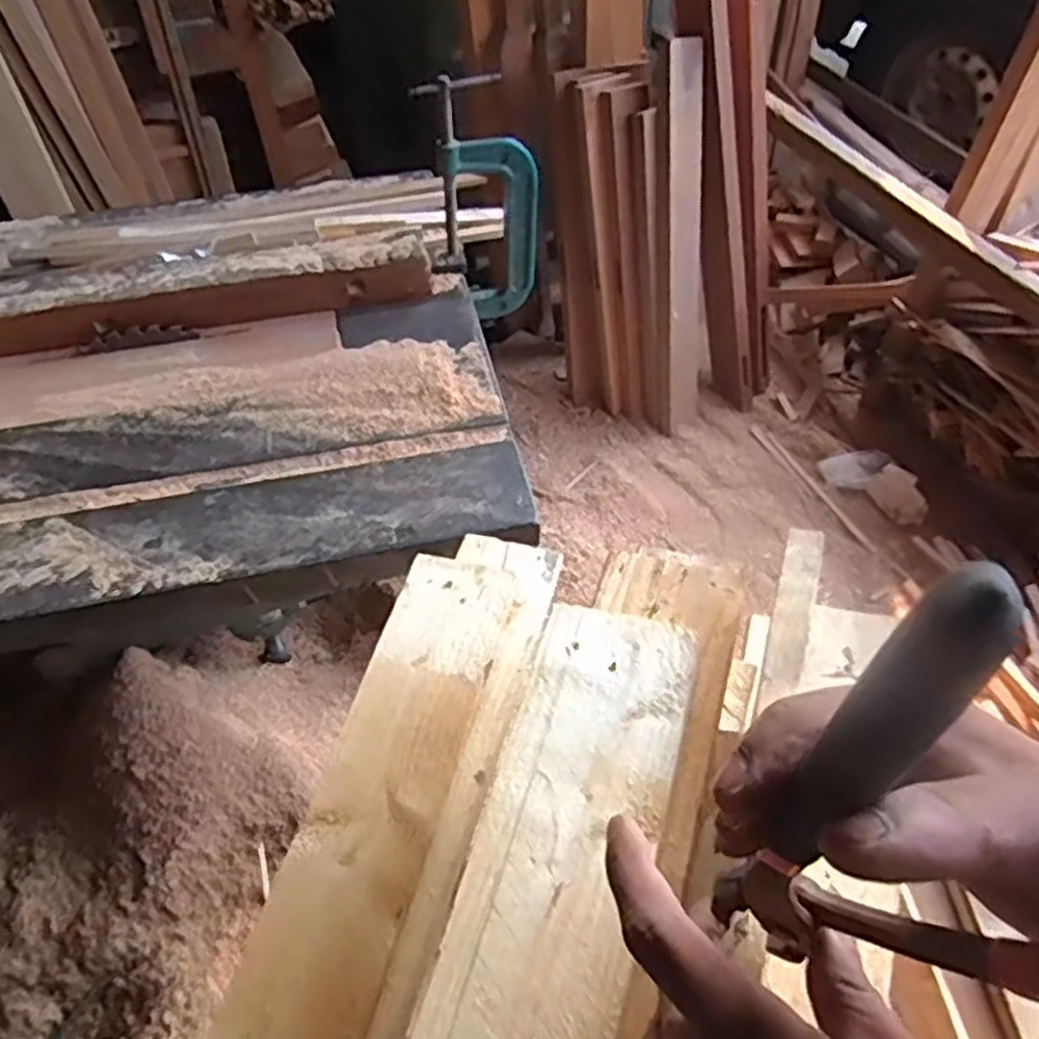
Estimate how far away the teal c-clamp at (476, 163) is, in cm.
96.8
